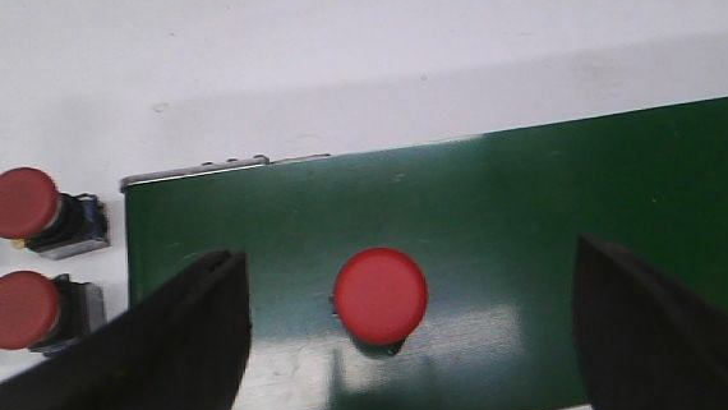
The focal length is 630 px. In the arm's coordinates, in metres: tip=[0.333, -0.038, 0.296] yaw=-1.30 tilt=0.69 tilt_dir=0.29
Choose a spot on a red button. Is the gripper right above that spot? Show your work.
Red button: at (381, 293)
Spot straight below the gripper: (398, 348)
Gap right in the image: about -0.009 m
Gap up in the image: about 0.020 m
Image right, in the arm's axes = (cos(yaw), sin(yaw)) = (cos(-1.30), sin(-1.30)) = (0.267, -0.964)
Image up, in the arm's axes = (-sin(yaw), cos(yaw)) = (0.964, 0.267)
Move = gap right * image right + gap up * image up = -0.009 * (0.267, -0.964) + 0.020 * (0.964, 0.267) = (0.017, 0.014) m
New position = tip + move = (0.333, -0.038) + (0.017, 0.014) = (0.350, -0.024) m
Distance to move = sqrt(0.017^2 + 0.014^2) = 0.022 m
Lined up (within 0.02 m)? 0.022 >= 0.02, so no
